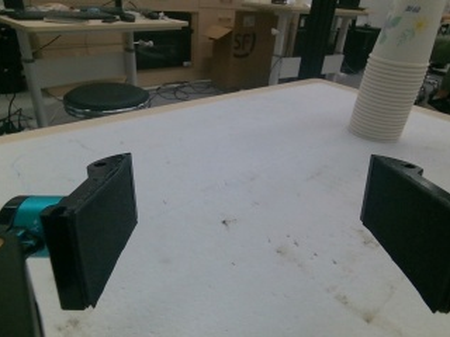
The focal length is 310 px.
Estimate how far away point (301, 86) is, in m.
0.647
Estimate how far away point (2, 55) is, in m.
2.095
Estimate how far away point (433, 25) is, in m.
0.352
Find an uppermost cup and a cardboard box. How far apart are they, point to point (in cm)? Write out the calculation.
Uppermost cup: pixel (405, 41), depth ≈ 36.2 cm
Cardboard box: pixel (243, 42), depth ≈ 250.6 cm
Difference across the image ≈ 88.3 cm
Depth difference = 250.6 − 36.2 = 214.4 cm
Distance = √(difference across the image² + depth difference²) = √(88.3² + 214.4²) = 231.9 cm
